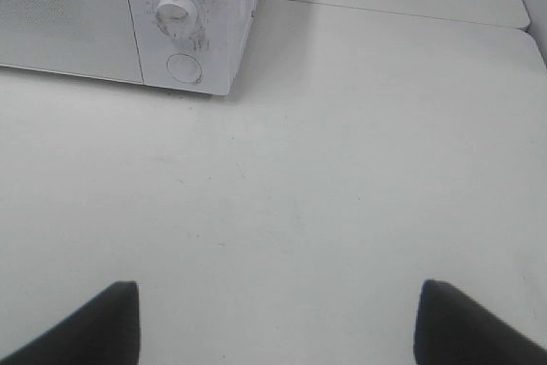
1. If you guide a person sharing the camera's view toward the round button seen at (185, 68) by clock directions, with 12 straight ahead, is it closer to 3 o'clock or 9 o'clock?
9 o'clock
2. Which half of the picture (right or left) would you mask so that the part of the microwave seen at (171, 33) disappears?
left
3. In the camera view, which side of the round button seen at (185, 68), left or right, faces toward the gripper?
right
4. Is the claim 'the microwave seen at (171, 33) is not on the left side of the photo' correct?
no
